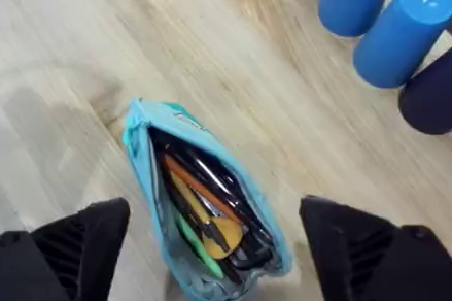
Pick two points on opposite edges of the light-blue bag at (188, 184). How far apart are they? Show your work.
Actual size: about 21.7 cm
Opposite edges: (142, 99), (247, 290)
Apparent size = sqrt((247 - 142)^2 + (290 - 99)^2) = 218 px
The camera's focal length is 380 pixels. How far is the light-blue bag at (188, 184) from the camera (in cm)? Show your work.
Depth = focal length * actual size / apparent size = 380 * 21.7 / 218 = 37.8 cm
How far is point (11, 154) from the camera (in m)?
0.449
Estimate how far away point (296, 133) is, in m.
0.436
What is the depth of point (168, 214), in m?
0.382
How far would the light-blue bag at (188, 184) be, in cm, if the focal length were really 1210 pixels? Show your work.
Depth = focal length * actual size / apparent size = 1210 * 21.7 / 218 = 120.4 cm
